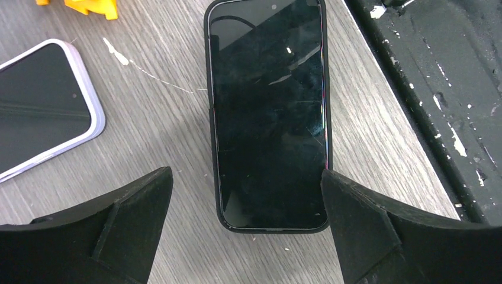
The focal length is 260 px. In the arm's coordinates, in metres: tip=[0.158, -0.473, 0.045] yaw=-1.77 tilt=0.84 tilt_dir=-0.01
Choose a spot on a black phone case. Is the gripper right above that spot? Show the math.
Black phone case: at (244, 231)
Where the gripper would land: (251, 169)
Offset right in the image ≈ -0.005 m
Offset up in the image ≈ -0.041 m
Image right, in the arm's axes = (cos(yaw), sin(yaw)) = (cos(-1.77), sin(-1.77)) = (-0.198, -0.980)
Image up, in the arm's axes = (-sin(yaw), cos(yaw)) = (0.980, -0.198)
Move = offset right · image right + offset up · image up = -0.005 · (-0.198, -0.980) + (-0.041) · (0.980, -0.198) = (-0.039, 0.013) m
Goal = tip + move = (0.158, -0.473) + (-0.039, 0.013) = (0.119, -0.460) m
Length of the move = √((-0.039)² + 0.013²) = 0.041 m
Lined up (within 0.02 m)? 0.041 ≥ 0.02, so no
